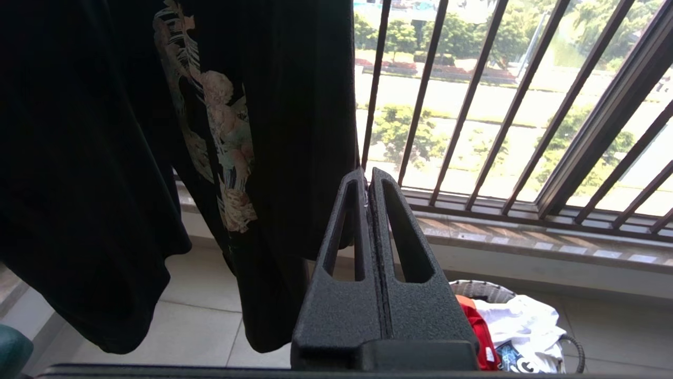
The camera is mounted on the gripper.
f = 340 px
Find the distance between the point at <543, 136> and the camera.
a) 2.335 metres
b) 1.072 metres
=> b
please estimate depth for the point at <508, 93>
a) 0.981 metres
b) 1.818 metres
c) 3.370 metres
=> a
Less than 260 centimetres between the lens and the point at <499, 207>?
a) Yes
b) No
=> a
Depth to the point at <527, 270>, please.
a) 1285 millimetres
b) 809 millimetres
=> a
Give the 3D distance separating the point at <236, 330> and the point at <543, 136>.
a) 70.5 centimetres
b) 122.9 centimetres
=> b
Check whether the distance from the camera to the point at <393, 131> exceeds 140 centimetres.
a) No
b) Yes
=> a
